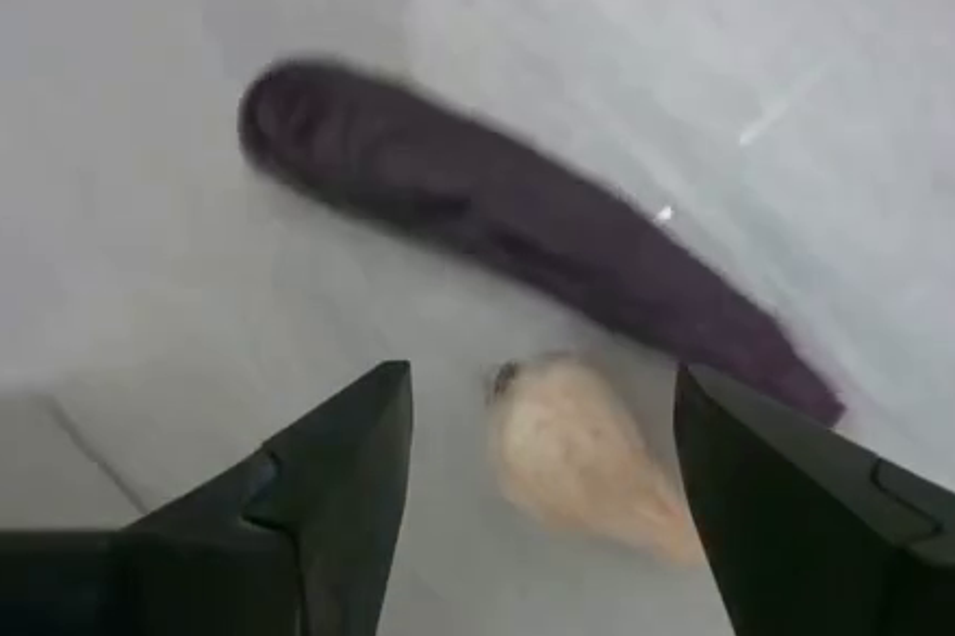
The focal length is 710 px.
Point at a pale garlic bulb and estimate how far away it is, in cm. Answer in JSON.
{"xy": [580, 459], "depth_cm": 15.3}
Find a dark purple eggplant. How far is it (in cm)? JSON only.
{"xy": [524, 231], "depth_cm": 16.4}
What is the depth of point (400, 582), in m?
0.193
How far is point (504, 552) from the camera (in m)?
0.188
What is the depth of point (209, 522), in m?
0.059
